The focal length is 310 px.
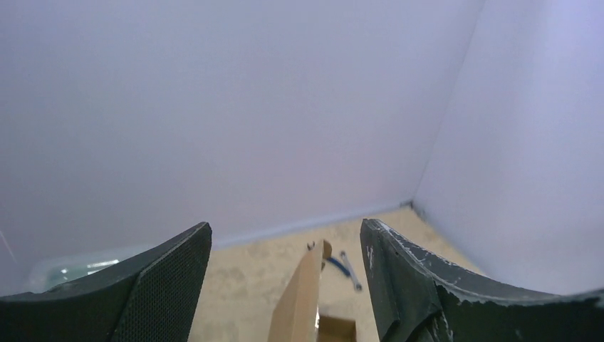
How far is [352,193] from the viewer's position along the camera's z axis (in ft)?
3.375

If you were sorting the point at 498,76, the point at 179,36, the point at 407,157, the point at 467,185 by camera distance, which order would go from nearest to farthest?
the point at 179,36 → the point at 498,76 → the point at 467,185 → the point at 407,157

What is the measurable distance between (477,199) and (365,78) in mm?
520

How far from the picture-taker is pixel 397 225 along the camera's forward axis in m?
1.056

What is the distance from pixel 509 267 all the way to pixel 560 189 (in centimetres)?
27.2

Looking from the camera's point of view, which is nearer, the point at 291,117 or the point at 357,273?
the point at 291,117

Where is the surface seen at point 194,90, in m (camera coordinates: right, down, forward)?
(-0.240, -0.178, 0.649)

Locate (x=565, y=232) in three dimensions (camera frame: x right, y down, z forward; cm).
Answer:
(63.0, 14.4, 73.7)

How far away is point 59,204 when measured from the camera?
0.657 meters

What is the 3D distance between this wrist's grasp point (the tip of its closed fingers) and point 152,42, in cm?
57.9

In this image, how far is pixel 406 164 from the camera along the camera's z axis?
3.511 ft

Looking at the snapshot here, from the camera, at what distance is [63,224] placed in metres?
0.683

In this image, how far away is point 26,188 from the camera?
0.614 meters

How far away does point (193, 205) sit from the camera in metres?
0.797

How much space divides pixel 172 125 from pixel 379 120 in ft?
1.861

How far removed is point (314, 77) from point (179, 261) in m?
0.694

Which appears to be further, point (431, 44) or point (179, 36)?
point (431, 44)

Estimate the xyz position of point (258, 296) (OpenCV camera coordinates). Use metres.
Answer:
(-0.120, 0.302, 0.753)

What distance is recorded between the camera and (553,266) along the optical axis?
0.772 meters

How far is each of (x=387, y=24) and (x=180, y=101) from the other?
1.728 ft

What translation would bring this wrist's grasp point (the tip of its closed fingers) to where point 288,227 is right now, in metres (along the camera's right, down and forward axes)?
(-0.051, 0.146, 0.820)

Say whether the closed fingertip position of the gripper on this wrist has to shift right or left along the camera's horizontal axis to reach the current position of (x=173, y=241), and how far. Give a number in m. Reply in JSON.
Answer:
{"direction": "left", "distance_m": 0.042}

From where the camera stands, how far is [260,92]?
0.713m

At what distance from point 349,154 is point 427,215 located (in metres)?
0.442

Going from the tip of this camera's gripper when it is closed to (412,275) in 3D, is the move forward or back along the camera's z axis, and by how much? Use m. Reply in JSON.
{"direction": "back", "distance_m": 0.054}

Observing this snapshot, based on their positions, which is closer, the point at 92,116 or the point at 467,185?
the point at 92,116

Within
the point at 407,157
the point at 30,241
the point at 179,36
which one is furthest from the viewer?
the point at 407,157
